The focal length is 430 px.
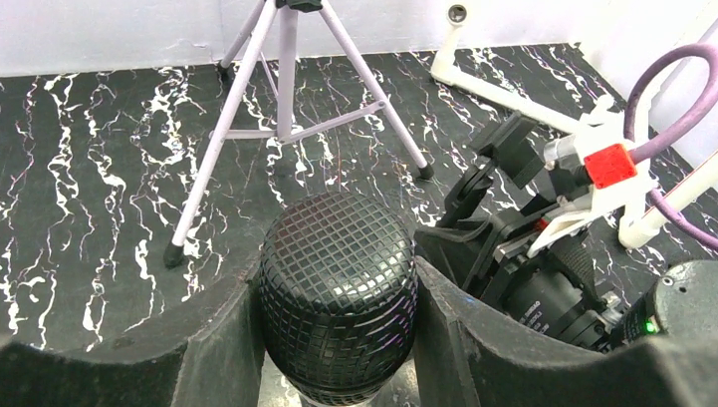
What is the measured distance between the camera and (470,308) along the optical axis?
0.311 ft

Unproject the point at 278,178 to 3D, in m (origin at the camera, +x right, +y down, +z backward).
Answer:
(-0.112, -0.035, -0.594)

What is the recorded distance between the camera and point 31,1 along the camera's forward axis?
0.572 metres

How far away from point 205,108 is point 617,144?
1.894 feet

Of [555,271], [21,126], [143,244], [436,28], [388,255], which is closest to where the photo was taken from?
[388,255]

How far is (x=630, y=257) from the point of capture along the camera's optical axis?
0.619 meters

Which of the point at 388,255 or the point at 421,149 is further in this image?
the point at 421,149

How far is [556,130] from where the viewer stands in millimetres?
766

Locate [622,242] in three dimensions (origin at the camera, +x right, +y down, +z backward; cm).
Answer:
(37.6, 5.6, -61.9)

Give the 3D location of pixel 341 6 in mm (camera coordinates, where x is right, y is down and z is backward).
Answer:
(-31, -331, -727)

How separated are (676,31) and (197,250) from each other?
902 millimetres

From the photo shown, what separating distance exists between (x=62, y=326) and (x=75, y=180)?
0.199 meters

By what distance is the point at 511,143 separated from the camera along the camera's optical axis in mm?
279

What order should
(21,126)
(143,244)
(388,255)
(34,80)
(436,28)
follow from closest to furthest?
1. (388,255)
2. (143,244)
3. (21,126)
4. (34,80)
5. (436,28)

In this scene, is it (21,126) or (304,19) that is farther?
(304,19)

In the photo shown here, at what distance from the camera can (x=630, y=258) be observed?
61.7 centimetres

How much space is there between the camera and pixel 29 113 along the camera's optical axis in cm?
58.8

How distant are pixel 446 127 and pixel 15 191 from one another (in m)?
0.616

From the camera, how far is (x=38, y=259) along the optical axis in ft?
1.519

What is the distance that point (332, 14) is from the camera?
449mm

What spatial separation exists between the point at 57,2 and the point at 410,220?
0.574 metres

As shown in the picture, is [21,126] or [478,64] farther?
[478,64]

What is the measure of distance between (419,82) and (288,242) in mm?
724
